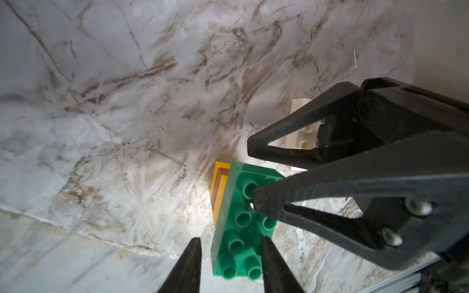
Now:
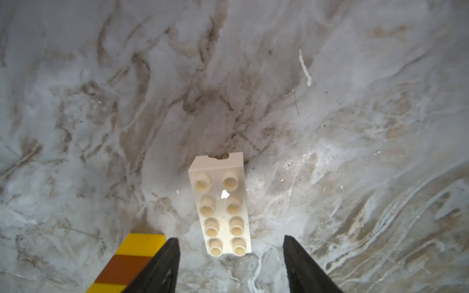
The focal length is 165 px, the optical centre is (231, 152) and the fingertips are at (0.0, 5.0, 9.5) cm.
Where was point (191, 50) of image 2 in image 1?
[307, 30]
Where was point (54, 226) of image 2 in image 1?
[140, 148]
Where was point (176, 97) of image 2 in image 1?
[291, 55]
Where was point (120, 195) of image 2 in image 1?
[223, 121]
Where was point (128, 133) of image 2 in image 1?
[251, 70]
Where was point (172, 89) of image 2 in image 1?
[290, 49]
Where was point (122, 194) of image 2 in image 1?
[226, 121]
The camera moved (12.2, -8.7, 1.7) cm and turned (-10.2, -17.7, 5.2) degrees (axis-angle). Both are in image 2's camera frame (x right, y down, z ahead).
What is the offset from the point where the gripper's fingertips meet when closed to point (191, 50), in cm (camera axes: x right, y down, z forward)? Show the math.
Match in image 1: (307, 30)
Lens distortion: small
Corrected for the turn = (307, 30) rotated by (10.2, 17.7, -5.2) degrees = (389, -78)
Parallax in x = 389 - 191 = 198 px
Pixels from centre = 389 - 231 = 158 px
Depth = (focal length * move right - pixels from centre * move ahead) / parallax = (165 * 12.2 - 158 * 1.7) / 198 = (2013 - 268.6) / 198 = 1744.4 / 198 = 8.8 cm
Right of the camera ≈ -2.1 cm
Down from the camera ≈ -5.1 cm
Offset = (right, down, depth) - fingertips = (-2.1, -5.1, 8.8) - (0.0, 5.0, 9.5) = (-2.1, -10.1, -0.7) cm
Between the fingers? no
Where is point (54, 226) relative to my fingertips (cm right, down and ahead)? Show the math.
Match in image 1: (140, 148)
Lens distortion: small
Corrected for the turn = (140, 148) rotated by (10.2, 17.7, -5.2) degrees = (196, 125)
Parallax in x = 196 - 54 = 142 px
Pixels from centre = 196 - 231 = -35 px
Depth = (focal length * move right - pixels from centre * move ahead) / parallax = (165 * 12.2 - (-35) * 1.7) / 142 = (2013 - (-59.5)) / 142 = 2072.5 / 142 = 14.6 cm
Right of the camera ≈ -15.8 cm
Down from the camera ≈ 6.1 cm
Offset = (right, down, depth) - fingertips = (-15.8, 6.1, 14.6) - (0.0, 5.0, 9.5) = (-15.8, 1.1, 5.1) cm
Between the fingers? no
